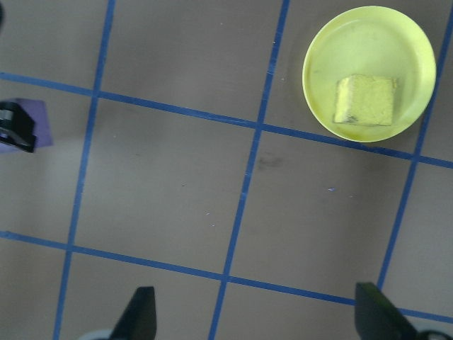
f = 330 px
Would nudging the camera leftward bring the yellow plate at pixel (370, 40) closer to the middle of the view?
A: no B: yes
A
To centre the purple block at pixel (35, 108) in the photo, should the camera be panned right or left?
A: left B: right
A
If air were blown at the purple block at pixel (35, 108) from the outside inward toward the photo's middle, which way would the purple block at pixel (35, 108) be pushed, right or left?
A: right B: left
A
